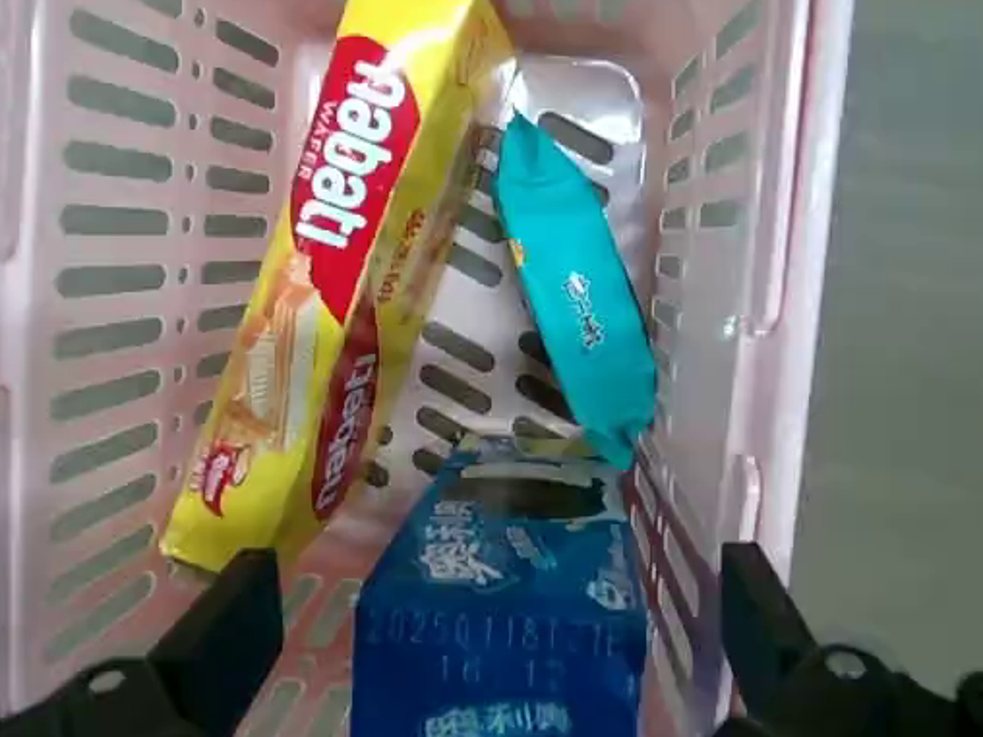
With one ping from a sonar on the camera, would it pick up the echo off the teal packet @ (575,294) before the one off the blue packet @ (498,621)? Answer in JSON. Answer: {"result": "no"}
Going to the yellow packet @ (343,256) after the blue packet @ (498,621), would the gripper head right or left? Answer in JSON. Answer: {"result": "left"}
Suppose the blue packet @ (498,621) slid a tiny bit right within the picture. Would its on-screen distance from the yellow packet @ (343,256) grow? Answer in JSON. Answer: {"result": "yes"}
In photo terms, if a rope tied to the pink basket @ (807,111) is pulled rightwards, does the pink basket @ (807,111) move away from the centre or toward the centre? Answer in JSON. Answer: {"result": "away from the centre"}
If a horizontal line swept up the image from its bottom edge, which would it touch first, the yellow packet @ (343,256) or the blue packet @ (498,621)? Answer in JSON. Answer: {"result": "the blue packet"}
